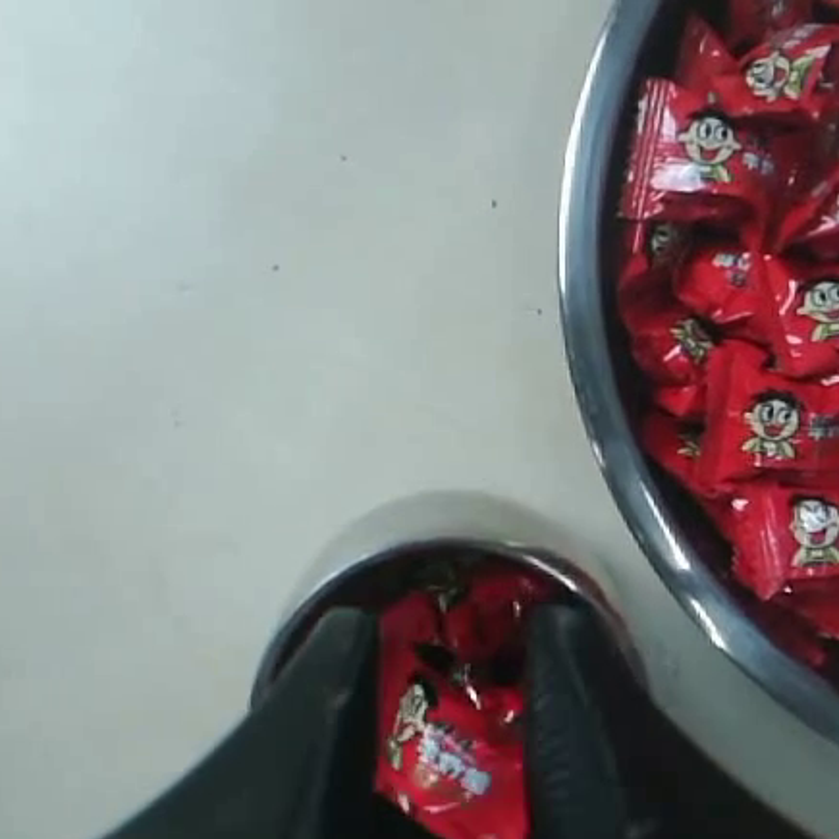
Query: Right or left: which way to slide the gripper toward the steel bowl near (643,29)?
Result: Right.
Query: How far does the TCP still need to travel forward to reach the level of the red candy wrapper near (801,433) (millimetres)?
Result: Around 84 millimetres.
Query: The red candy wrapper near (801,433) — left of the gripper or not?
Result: No.
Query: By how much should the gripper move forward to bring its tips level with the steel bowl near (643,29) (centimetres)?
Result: Around 11 centimetres.
